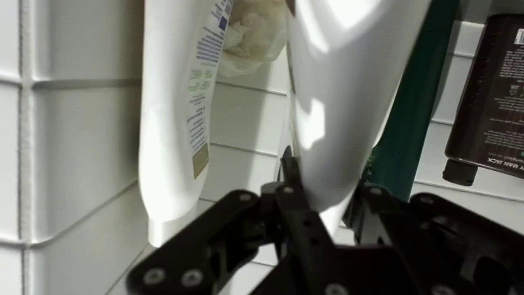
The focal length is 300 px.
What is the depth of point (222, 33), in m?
0.222
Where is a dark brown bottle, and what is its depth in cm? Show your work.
Position in the image: (491, 102)
Endpoints: (483, 29), (483, 167)
Size in pixels = 167 - 29 = 138 px
Real size: about 12.8 cm
Depth = focal length * real size / size in pixels = 300 * 12.8 / 138 = 27.8 cm
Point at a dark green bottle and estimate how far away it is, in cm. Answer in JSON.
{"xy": [413, 106], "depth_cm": 25.9}
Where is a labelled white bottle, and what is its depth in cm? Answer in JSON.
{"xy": [174, 115], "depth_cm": 16.9}
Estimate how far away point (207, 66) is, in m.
0.214
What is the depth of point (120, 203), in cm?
20.2
